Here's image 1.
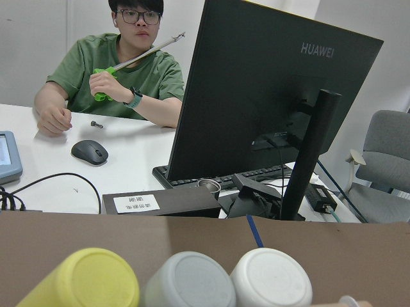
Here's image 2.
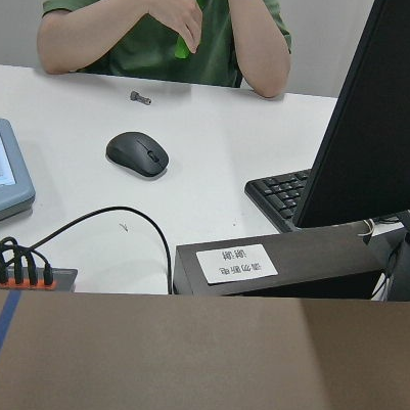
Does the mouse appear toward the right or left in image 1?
Left.
